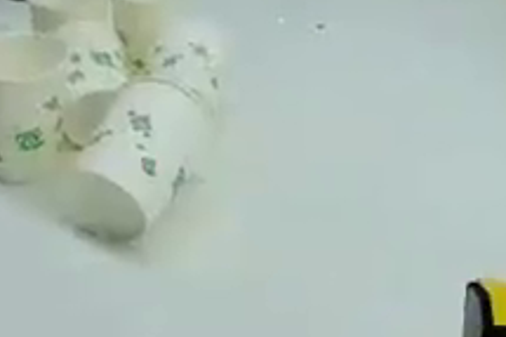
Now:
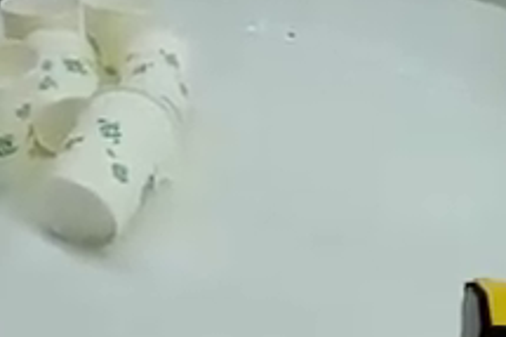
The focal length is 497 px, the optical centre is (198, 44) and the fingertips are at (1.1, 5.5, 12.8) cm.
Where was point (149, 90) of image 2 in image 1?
[179, 83]
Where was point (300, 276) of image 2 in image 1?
[328, 272]
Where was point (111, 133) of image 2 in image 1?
[141, 126]
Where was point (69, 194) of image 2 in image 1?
[97, 188]
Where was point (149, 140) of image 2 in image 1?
[179, 133]
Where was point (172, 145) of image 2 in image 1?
[202, 138]
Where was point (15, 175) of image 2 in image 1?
[42, 169]
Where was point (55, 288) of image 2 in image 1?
[78, 283]
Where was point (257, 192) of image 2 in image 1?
[287, 185]
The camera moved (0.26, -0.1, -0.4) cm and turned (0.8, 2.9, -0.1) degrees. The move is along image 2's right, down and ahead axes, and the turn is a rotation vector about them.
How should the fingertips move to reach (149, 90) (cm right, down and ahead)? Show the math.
In image 1: (179, 83)
Lens distortion: small
With the camera's turn undone = (179, 83) rotated by (-0.8, -2.9, 0.1) degrees = (154, 90)
Parallax in x = 154 - 149 = 5 px, too small to triangulate
Estimated depth ≈ 35.6 cm
Right of the camera = (x - centre x) × depth / focal length = (149 - 198) × 35.6 / 497 = -3.5 cm
Down from the camera = (y - centre y) × depth / focal length = (90 - 44) × 35.6 / 497 = 3.3 cm
From the fingertips = (right, down, depth) - fingertips = (-3.5, 3.3, 35.6) - (1.1, 5.5, 12.8) = (-4.6, -2.2, 22.8) cm
Between the fingers? no
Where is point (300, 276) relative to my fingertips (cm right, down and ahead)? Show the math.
In image 1: (328, 272)
Lens distortion: too large to triangulate
Estimated depth ≈ 26.4 cm
Right of the camera ≈ 5.9 cm
Down from the camera ≈ 13.6 cm
From the fingertips = (right, down, depth) - fingertips = (5.9, 13.6, 26.4) - (1.1, 5.5, 12.8) = (4.8, 8.1, 13.6) cm
Between the fingers? no
